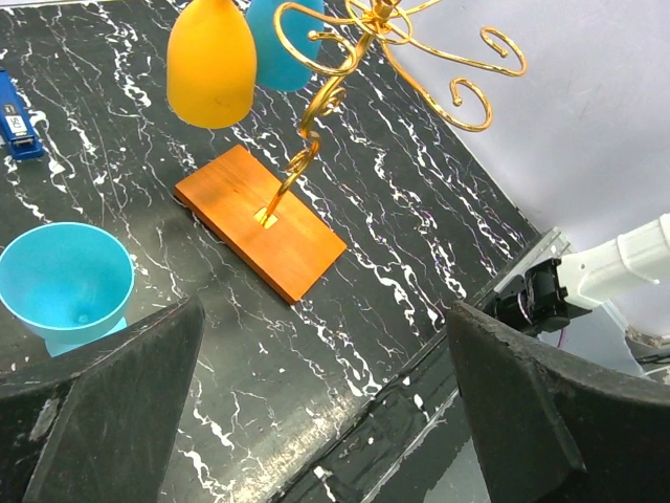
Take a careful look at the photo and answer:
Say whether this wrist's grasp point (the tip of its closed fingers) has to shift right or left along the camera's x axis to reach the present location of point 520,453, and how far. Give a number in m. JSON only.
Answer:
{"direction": "right", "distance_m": 0.045}

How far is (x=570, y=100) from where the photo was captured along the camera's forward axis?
70.9 centimetres

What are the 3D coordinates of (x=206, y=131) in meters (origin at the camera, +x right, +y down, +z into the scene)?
(-0.174, -0.177, 0.590)

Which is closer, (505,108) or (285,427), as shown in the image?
(285,427)

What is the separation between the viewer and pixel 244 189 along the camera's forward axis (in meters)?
0.55

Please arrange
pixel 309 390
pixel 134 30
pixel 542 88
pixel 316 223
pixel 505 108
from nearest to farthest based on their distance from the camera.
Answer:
pixel 309 390
pixel 316 223
pixel 134 30
pixel 542 88
pixel 505 108

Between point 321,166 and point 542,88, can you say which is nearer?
point 321,166

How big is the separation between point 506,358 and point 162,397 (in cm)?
9.2

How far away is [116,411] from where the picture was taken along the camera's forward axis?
0.09m

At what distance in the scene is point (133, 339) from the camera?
10.2 centimetres

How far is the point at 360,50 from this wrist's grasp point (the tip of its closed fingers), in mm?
256

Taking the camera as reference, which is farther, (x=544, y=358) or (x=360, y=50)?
(x=360, y=50)

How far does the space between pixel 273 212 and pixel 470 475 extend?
43.0 centimetres

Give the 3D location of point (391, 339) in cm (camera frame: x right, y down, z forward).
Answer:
(8.8, 11.7, 56.8)

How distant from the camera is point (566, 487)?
7.4 cm

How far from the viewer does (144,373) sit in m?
0.10

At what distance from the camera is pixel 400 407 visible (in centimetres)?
53.2

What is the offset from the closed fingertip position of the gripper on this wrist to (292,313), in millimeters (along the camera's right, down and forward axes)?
(-42, 57, 374)

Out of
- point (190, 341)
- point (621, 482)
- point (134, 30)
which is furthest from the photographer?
point (134, 30)

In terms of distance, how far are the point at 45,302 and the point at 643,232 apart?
23.96 inches

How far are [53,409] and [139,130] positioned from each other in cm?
55.2

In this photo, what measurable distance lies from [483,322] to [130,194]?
489 mm

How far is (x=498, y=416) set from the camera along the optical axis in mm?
103

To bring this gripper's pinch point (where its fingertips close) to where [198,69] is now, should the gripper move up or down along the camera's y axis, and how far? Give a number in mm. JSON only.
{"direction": "up", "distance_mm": 173}

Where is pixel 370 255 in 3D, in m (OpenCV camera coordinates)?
(0.064, 0.002, 0.616)

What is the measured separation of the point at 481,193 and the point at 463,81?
55.7 centimetres

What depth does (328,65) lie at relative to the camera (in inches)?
29.95
